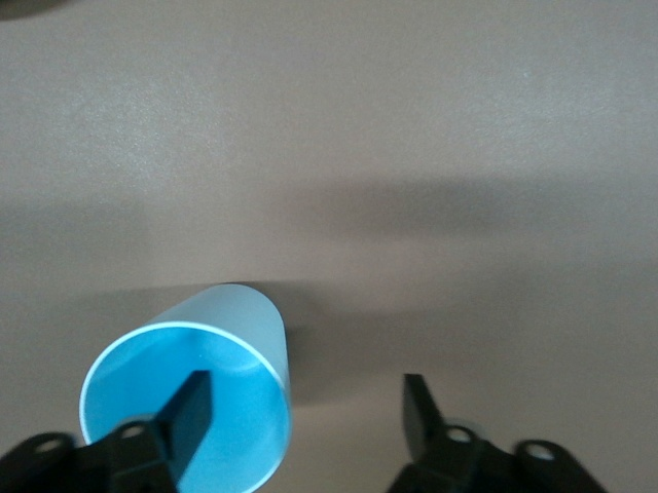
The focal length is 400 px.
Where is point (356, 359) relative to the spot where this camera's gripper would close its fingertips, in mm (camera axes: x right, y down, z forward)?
(25, 3, 72)

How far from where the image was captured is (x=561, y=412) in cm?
25.4

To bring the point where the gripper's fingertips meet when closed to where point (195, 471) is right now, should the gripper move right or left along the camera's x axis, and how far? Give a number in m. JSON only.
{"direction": "left", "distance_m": 0.047}

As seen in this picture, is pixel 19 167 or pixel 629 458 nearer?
pixel 19 167

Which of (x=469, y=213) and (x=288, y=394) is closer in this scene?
(x=288, y=394)

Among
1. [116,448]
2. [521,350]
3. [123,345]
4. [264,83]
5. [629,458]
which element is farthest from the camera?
[629,458]

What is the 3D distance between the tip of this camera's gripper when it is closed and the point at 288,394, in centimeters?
1.6

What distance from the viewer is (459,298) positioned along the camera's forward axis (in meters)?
0.23

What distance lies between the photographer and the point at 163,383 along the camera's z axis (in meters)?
0.20

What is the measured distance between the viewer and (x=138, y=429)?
0.369 ft

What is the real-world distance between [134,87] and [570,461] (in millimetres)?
231

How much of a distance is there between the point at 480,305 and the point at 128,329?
204 millimetres

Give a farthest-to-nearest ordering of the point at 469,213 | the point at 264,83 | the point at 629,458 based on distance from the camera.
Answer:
the point at 629,458 → the point at 469,213 → the point at 264,83

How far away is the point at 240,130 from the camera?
20.6cm

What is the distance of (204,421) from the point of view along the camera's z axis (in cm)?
15.0

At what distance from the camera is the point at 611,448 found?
26.2cm

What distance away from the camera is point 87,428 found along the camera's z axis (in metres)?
0.15

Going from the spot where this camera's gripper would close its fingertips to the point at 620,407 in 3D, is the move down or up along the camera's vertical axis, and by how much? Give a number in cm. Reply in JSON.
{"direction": "down", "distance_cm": 3.9}

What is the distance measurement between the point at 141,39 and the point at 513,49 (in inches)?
7.43

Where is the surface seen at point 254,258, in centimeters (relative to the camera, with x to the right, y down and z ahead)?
(-4.3, 0.4, 22.0)

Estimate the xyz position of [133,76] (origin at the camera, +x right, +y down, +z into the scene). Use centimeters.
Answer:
(-9.9, -8.7, 19.7)

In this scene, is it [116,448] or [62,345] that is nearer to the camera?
[116,448]

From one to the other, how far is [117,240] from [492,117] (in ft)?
0.70

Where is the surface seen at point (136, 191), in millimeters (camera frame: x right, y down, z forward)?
(-103, -31, 209)

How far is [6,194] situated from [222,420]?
0.529 feet

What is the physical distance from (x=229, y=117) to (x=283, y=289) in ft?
0.31

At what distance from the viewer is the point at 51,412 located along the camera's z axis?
23.2 centimetres
